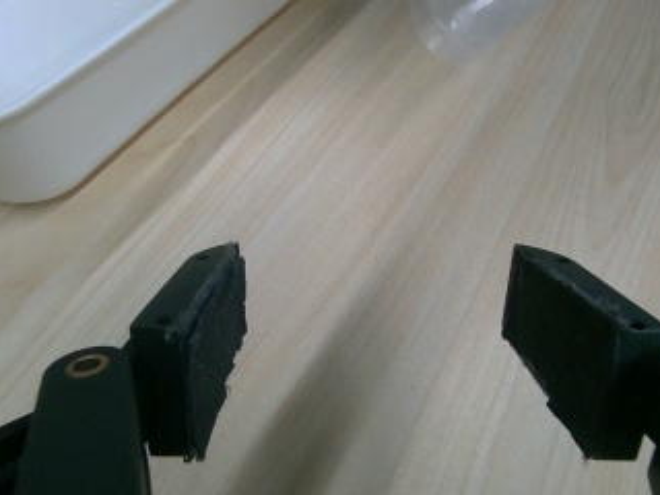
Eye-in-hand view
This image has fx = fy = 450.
Q: Which one's further back, the surface at [642, 46] or the surface at [446, 116]? Reply in plain English.
A: The surface at [642, 46] is the farther one.
Q: Which one's further back, the surface at [201, 81] or the surface at [524, 62]? Reply in plain English.
A: The surface at [524, 62] is the farther one.
Q: Which one's further back, the surface at [106, 394] or the surface at [265, 118]? Reply in plain English.
A: The surface at [265, 118] is the farther one.
Q: Find the real distance, not the image one, between the surface at [446, 116] and the surface at [524, 62]. Give it in centimetres. Reply in plain English.
A: 6.7 centimetres
Q: Quick sanity check: the surface at [646, 201] more than 30 centimetres out from the camera?
A: No
